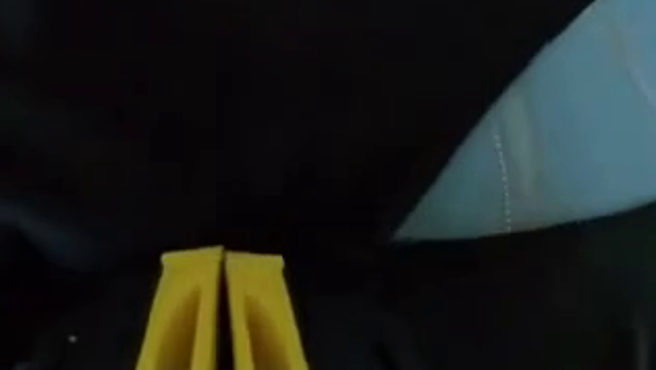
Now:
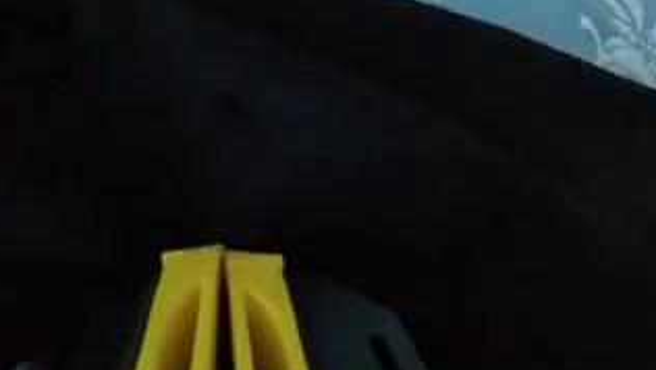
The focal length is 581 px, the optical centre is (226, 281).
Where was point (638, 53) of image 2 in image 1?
out of view
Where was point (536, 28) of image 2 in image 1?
out of view
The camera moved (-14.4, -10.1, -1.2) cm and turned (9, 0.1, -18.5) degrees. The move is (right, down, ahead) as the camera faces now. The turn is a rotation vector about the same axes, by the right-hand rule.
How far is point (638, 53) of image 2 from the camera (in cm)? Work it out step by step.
In image 1: out of view, so can't triangulate
Depth: about 39.5 cm
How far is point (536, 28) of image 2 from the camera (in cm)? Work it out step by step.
In image 1: out of view, so can't triangulate
Depth: about 32.5 cm
